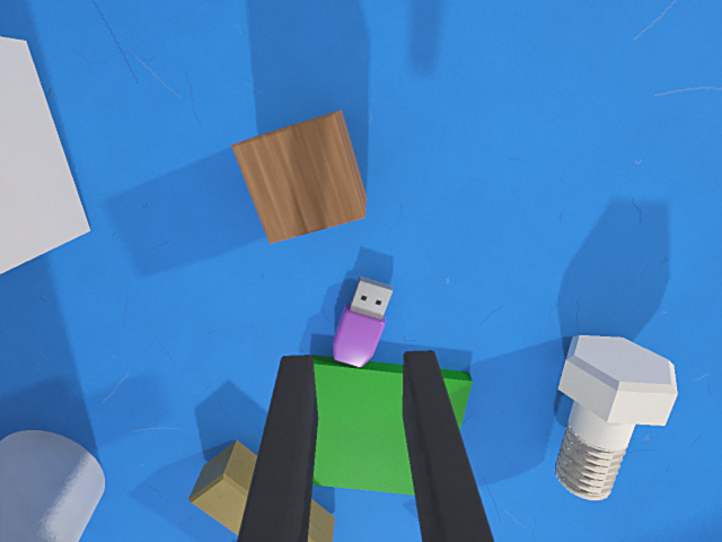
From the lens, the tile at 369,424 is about 168 mm away.
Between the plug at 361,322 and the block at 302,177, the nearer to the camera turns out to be the block.
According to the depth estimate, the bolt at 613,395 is 130 mm from the camera.
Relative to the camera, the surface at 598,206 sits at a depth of 139 mm.
